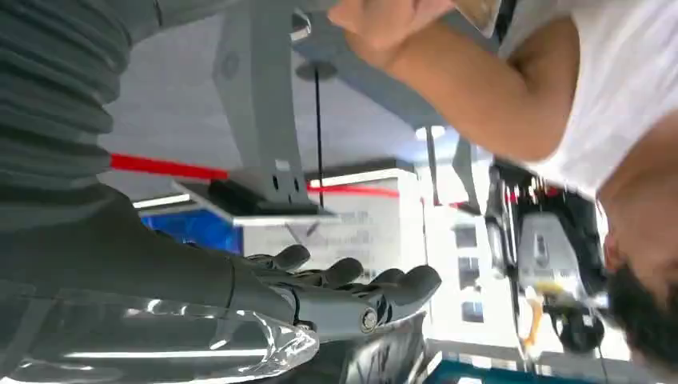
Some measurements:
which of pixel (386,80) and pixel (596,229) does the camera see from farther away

Pixel (386,80)

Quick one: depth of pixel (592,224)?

4.8 feet

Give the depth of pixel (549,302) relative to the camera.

5.1 feet

